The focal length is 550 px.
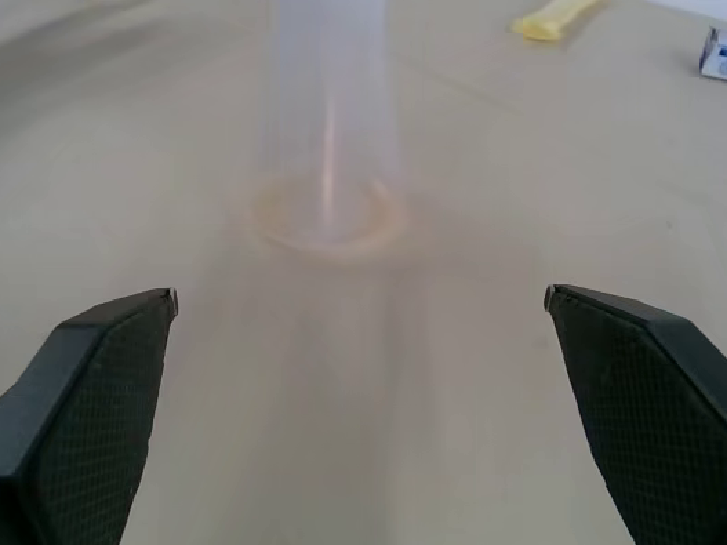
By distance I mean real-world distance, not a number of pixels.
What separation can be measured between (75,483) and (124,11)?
0.543 meters

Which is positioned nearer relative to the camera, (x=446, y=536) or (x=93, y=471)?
(x=93, y=471)

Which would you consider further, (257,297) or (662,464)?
(257,297)

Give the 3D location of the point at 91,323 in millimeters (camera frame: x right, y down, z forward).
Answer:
(-38, 7, 74)

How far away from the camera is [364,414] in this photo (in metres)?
0.199

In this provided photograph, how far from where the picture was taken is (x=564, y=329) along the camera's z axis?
0.326 feet

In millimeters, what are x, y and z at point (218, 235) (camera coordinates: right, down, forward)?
(-72, -19, 268)

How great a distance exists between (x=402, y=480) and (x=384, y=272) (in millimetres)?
104

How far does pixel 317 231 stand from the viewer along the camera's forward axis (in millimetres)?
278

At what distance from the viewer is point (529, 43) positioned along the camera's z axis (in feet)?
1.680

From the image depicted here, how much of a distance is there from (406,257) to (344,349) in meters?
0.068

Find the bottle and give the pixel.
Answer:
(326, 109)

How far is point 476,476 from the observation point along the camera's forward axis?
7.22 inches

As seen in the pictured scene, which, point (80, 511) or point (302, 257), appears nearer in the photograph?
point (80, 511)

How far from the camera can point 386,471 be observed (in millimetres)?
183

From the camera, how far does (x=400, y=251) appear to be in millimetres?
271

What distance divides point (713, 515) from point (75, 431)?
0.073m

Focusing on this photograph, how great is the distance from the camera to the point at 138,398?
0.080 m
